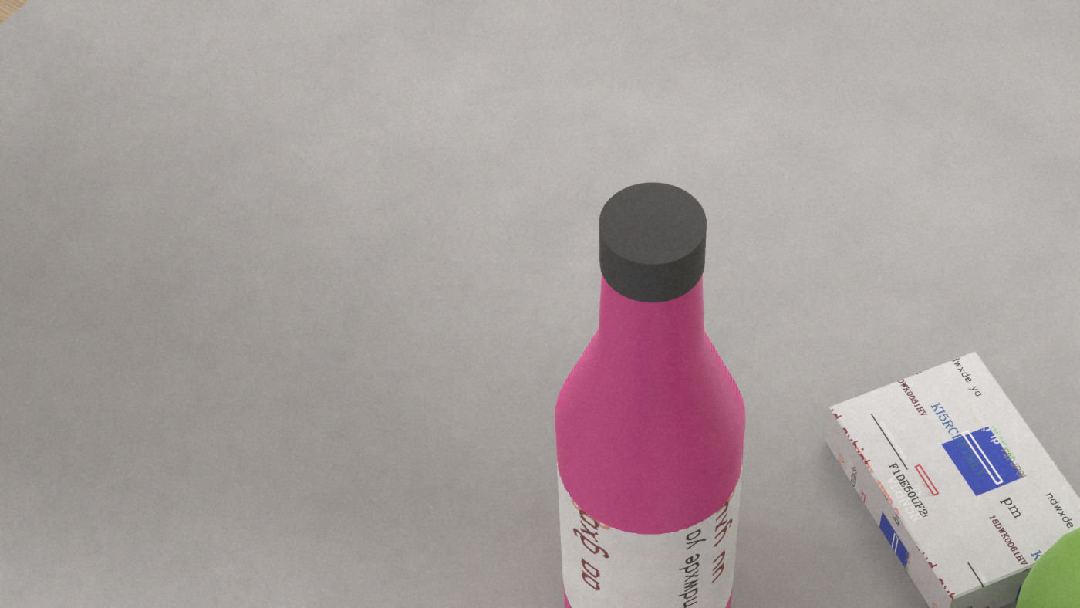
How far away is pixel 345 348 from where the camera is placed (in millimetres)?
823

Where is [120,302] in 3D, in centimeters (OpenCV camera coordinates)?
(-17.7, -0.1, 84.3)

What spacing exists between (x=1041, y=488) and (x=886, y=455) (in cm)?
5.8

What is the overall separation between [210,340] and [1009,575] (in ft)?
1.10

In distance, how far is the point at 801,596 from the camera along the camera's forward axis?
0.74 m

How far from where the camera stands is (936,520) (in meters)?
0.73

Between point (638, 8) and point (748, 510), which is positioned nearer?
point (748, 510)

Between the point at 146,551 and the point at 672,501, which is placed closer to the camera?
the point at 672,501

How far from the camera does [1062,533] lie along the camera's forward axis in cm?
72.9

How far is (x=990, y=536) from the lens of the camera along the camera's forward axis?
730mm

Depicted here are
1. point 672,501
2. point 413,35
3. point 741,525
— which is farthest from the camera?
point 413,35

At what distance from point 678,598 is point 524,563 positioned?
0.352 ft

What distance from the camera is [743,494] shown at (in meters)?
0.77

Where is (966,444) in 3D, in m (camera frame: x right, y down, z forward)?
(0.161, 0.053, 0.755)

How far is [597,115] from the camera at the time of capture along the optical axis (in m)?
0.90

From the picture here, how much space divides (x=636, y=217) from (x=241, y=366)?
12.01 inches

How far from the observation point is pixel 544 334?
2.704 feet

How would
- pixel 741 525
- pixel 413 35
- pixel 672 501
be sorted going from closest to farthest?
pixel 672 501 → pixel 741 525 → pixel 413 35

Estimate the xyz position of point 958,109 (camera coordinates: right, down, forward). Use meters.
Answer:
(0.187, -0.087, 0.894)

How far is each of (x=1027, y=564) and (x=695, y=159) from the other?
9.78 inches

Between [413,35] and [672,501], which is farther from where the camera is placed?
[413,35]

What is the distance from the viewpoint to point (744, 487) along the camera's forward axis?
775 mm

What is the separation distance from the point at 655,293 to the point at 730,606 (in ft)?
0.65
